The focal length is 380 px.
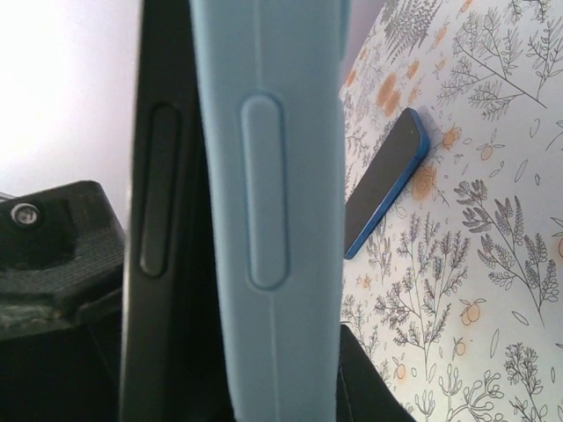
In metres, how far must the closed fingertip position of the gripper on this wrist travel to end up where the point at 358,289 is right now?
0.25

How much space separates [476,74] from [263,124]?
0.909ft

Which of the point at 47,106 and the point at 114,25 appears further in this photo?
the point at 47,106

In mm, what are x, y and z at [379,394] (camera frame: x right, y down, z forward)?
(16, 30, 60)

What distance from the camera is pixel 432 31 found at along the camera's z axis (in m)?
0.36

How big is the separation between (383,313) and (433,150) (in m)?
0.13

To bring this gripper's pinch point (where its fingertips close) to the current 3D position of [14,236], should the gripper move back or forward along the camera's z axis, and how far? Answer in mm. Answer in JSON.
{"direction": "forward", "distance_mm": 19}

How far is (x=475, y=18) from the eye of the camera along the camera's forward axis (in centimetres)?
29.2

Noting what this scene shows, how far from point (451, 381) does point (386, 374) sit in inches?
2.49

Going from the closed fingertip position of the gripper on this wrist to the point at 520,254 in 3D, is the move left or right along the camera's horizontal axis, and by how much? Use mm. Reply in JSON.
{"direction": "right", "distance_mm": 110}

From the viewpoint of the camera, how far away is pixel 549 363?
0.482ft

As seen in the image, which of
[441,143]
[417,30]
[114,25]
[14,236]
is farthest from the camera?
[114,25]

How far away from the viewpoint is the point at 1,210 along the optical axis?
0.374ft

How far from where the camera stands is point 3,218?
0.11 metres

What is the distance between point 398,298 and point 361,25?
20.11 inches

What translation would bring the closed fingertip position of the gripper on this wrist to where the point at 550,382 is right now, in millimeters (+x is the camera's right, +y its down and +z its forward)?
(101, 35, 49)

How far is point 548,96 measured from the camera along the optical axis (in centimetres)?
19.3

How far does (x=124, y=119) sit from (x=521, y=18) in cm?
70.4

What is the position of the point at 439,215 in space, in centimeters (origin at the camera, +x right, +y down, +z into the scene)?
(10.9, 0.3, 25.3)

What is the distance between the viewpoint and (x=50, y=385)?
0.408ft

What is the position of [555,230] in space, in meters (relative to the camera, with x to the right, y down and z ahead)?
(0.125, 0.009, 0.164)

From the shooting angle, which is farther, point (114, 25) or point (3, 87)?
point (3, 87)

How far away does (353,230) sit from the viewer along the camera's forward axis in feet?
1.21

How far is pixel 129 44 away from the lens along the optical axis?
67.4cm

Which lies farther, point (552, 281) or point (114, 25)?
point (114, 25)

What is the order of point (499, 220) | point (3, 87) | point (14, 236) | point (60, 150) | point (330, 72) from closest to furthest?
point (330, 72)
point (14, 236)
point (499, 220)
point (3, 87)
point (60, 150)

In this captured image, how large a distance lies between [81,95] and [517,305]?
2.615ft
